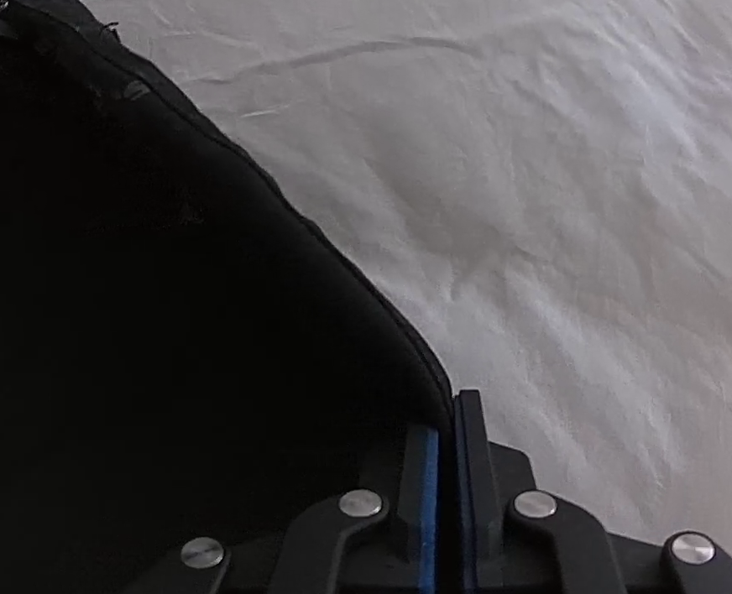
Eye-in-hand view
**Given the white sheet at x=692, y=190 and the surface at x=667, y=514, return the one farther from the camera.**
the white sheet at x=692, y=190

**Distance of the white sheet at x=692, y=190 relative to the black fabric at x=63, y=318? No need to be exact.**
about 274 millimetres

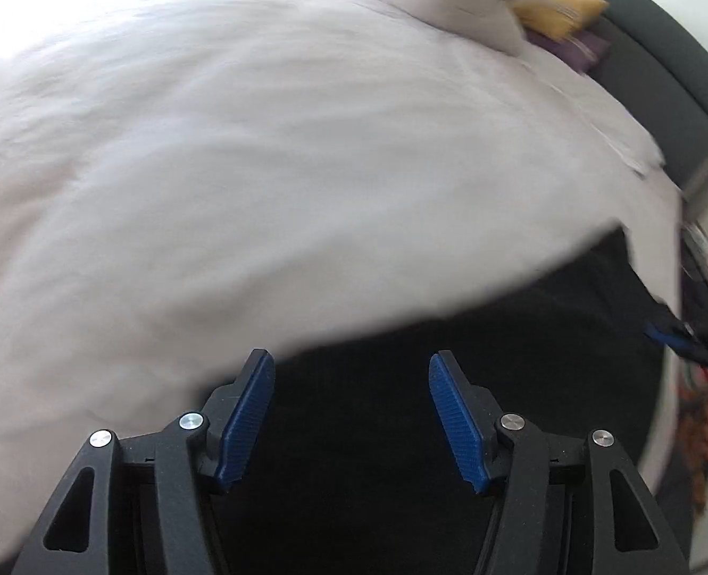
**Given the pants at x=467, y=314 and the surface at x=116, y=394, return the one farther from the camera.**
the pants at x=467, y=314

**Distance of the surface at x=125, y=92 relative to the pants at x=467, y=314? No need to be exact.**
about 381 millimetres

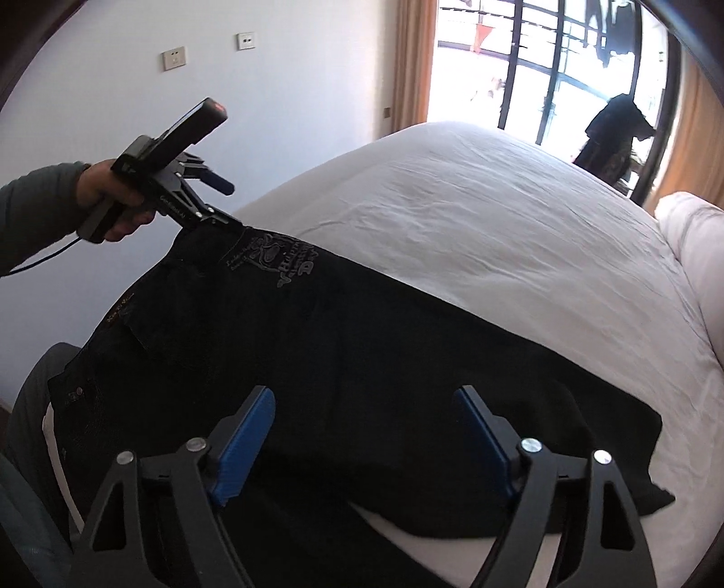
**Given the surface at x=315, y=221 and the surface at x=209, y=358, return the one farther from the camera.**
the surface at x=315, y=221

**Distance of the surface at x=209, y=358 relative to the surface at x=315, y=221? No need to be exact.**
about 235 millimetres

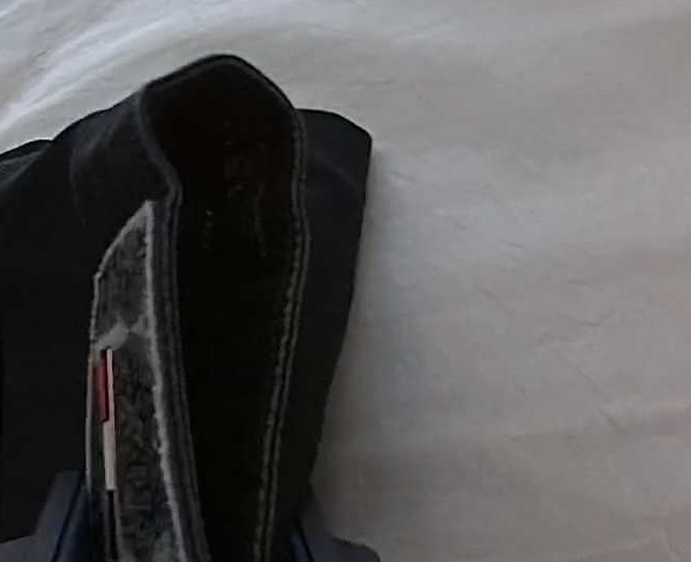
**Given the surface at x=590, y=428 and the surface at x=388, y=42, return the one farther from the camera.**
the surface at x=388, y=42

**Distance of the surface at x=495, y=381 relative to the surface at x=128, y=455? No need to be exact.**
about 77 millimetres

